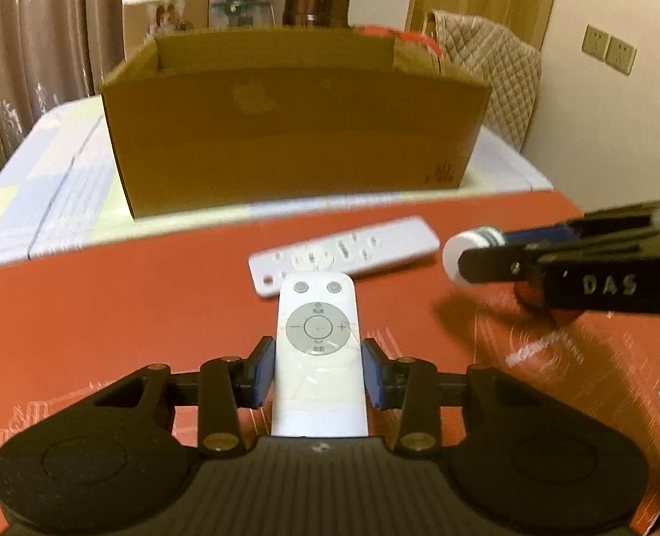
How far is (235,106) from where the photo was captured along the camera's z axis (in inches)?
8.59

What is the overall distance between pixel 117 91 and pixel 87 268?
14.1 centimetres

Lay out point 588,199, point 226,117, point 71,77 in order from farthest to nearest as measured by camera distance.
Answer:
point 71,77 → point 588,199 → point 226,117

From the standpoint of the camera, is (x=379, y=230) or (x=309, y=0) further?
(x=309, y=0)

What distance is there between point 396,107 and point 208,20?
0.383 m

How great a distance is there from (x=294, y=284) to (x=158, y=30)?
457mm

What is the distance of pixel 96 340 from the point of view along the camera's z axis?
0.184m

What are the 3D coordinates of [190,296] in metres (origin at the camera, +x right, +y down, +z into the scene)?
(-0.097, 0.020, 0.222)

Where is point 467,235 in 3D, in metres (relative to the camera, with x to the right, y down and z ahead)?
(0.077, -0.018, 0.178)

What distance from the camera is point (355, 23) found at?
2.538 feet

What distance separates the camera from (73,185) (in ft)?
0.945

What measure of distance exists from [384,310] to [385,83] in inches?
6.90

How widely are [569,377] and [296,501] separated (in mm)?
256

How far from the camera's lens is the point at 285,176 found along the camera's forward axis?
28.1 cm

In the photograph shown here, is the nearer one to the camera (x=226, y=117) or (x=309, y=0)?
(x=226, y=117)

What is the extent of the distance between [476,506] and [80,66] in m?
1.599

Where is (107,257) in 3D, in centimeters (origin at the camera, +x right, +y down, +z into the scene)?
(-18.2, -0.8, 23.4)

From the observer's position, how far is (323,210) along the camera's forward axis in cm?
30.4

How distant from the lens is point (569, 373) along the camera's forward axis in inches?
8.24

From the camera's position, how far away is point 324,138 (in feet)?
0.862

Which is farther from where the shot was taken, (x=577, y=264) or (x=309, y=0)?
(x=309, y=0)

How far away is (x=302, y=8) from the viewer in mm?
425

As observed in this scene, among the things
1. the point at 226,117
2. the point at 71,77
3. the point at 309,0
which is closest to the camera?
the point at 226,117
